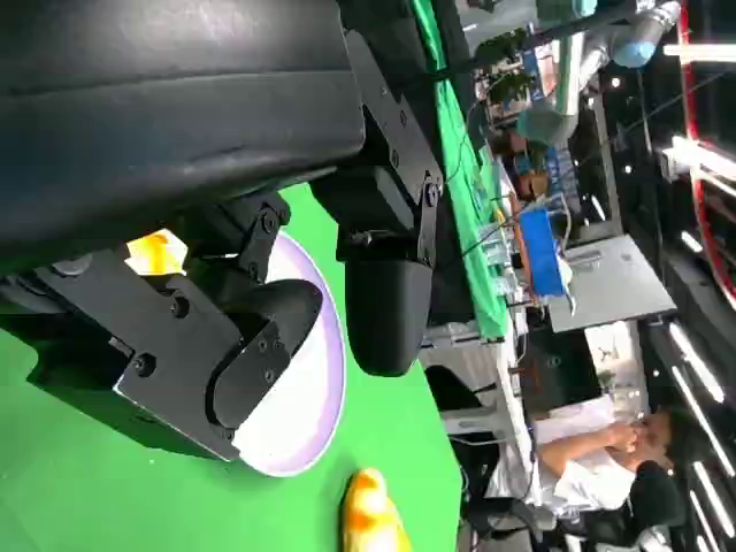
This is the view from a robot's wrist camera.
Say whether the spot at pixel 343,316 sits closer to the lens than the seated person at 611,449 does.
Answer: Yes.
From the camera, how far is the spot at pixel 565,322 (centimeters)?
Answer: The camera is 147.0 cm from the spot at pixel 565,322.
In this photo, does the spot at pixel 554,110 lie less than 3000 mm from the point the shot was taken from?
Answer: Yes.
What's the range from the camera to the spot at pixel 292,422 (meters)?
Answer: Estimated at 0.381 m.
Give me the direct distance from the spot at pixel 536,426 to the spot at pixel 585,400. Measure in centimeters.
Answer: That's roughly 18.7 cm.
